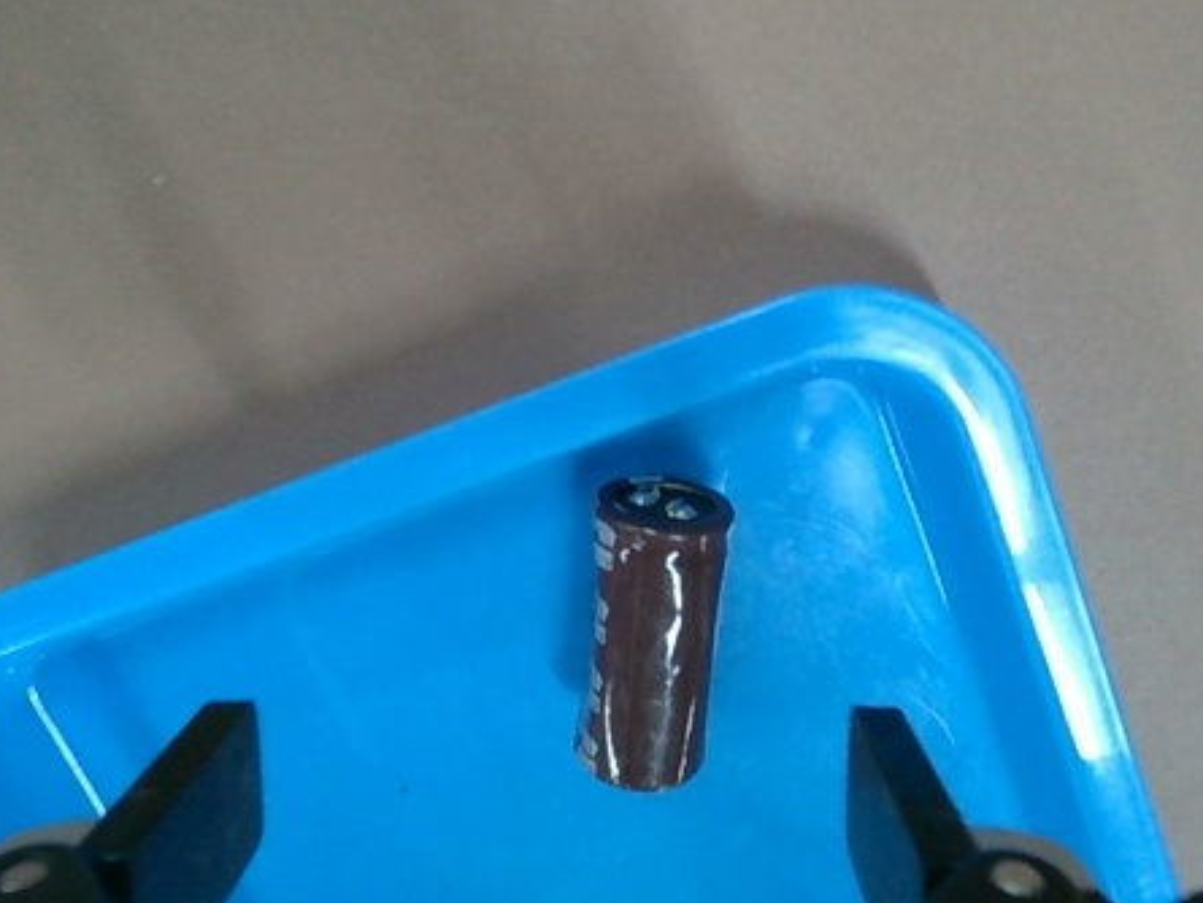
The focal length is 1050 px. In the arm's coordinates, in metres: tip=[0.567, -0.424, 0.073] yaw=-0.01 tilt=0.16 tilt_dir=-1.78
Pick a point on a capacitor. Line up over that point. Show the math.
Capacitor: at (655, 631)
Spot straight below the gripper: (585, 559)
Error right in the image: about 0.016 m
Error up in the image: about -0.003 m
Image right, in the arm's axes = (cos(yaw), sin(yaw)) = (cos(-0.01), sin(-0.01)) = (1.000, -0.010)
Image up, in the arm's axes = (-sin(yaw), cos(yaw)) = (0.010, 1.000)
Move = error right * image right + error up * image up = 0.016 * (1.000, -0.010) + (-0.003) * (0.010, 1.000) = (0.016, -0.003) m
New position = tip + move = (0.567, -0.424) + (0.016, -0.003) = (0.583, -0.427) m
Length of the move = sqrt(0.016^2 + (-0.003)^2) = 0.016 m
Already lined up (within 0.02 m)? 0.016 < 0.02, so yes
